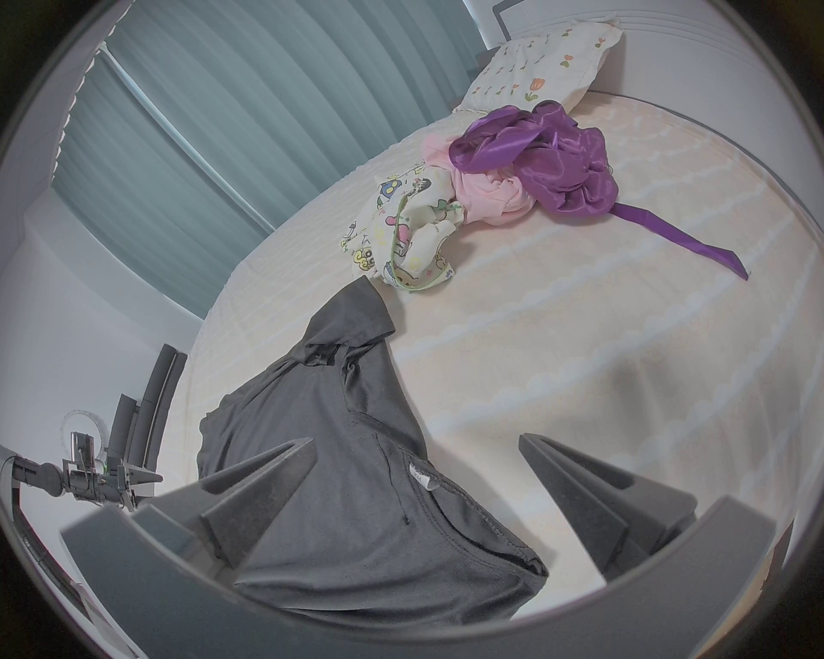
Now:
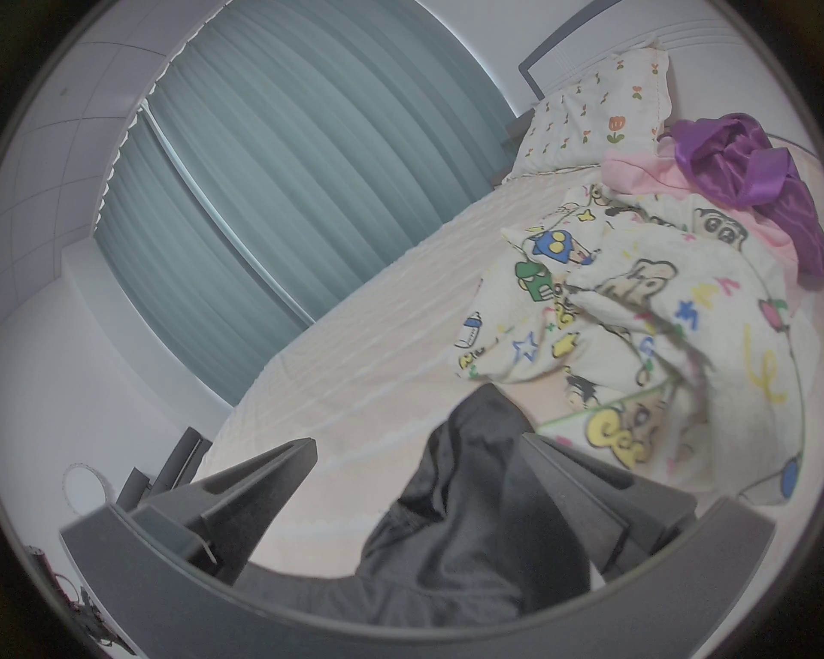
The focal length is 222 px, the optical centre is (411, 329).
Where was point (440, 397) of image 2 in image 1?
[339, 263]
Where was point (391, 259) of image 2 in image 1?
[347, 172]
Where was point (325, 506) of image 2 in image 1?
[282, 322]
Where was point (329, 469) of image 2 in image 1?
[286, 307]
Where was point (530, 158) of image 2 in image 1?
[475, 96]
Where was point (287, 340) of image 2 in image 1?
[251, 248]
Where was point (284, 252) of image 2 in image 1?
[246, 166]
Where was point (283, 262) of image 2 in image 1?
[245, 176]
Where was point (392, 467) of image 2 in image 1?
[313, 295]
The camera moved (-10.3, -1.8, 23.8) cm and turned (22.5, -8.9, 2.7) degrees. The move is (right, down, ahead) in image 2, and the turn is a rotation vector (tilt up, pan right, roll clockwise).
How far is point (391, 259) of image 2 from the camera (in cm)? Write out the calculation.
Match in image 1: (347, 172)
Lens distortion: too large to triangulate
Depth by eye: about 129.8 cm
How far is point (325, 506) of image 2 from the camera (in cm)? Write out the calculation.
Match in image 1: (282, 322)
Lens distortion: too large to triangulate
Depth by eye: about 18.2 cm
